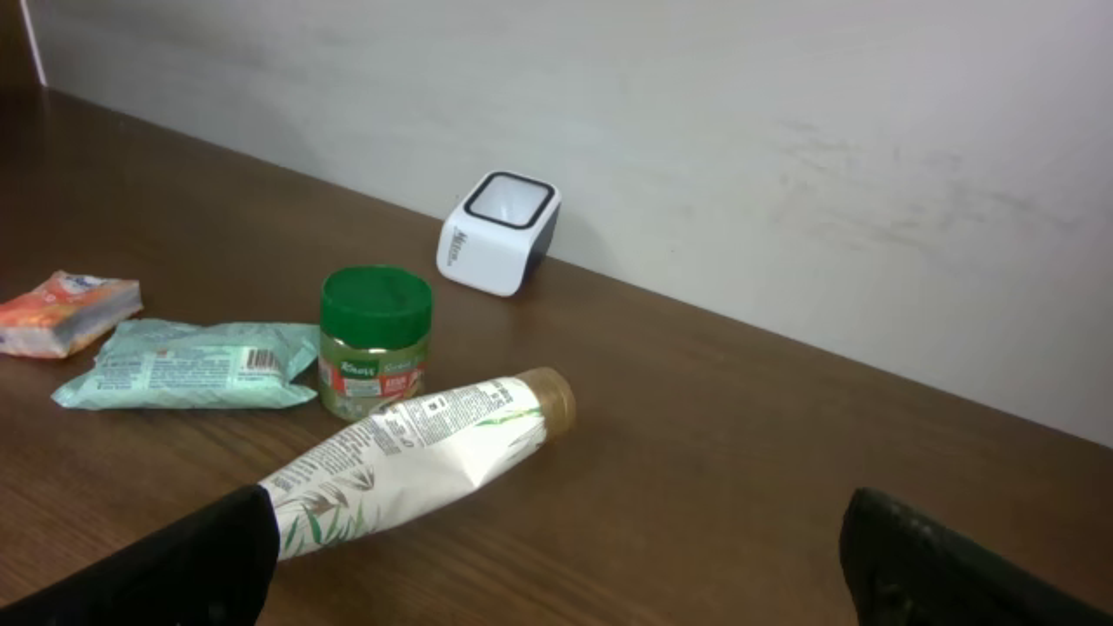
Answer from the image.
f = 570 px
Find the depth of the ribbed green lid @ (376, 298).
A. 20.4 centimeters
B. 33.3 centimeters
B
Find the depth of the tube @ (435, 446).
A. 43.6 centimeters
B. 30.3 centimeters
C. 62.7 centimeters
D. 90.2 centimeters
B
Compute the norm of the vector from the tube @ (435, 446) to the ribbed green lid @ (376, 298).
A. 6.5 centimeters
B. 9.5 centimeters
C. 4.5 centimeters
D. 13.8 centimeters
B
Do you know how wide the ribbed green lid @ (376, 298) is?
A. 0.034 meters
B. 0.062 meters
B
